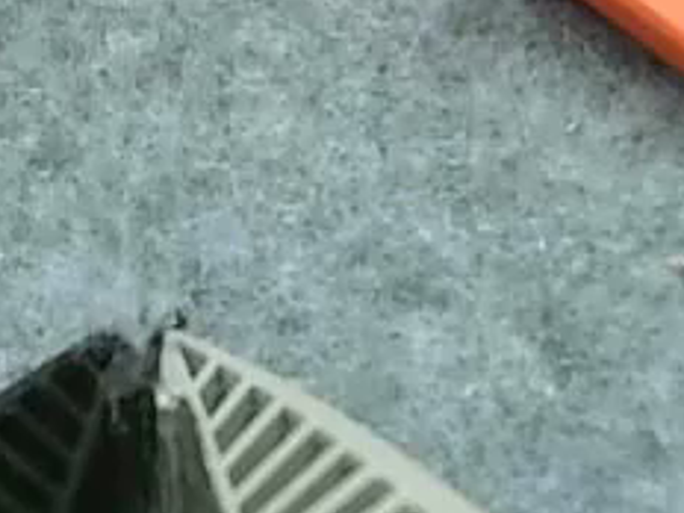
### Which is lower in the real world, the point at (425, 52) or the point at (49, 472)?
The point at (425, 52).

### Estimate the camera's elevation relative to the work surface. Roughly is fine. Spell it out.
One hundred thirty-five millimetres.

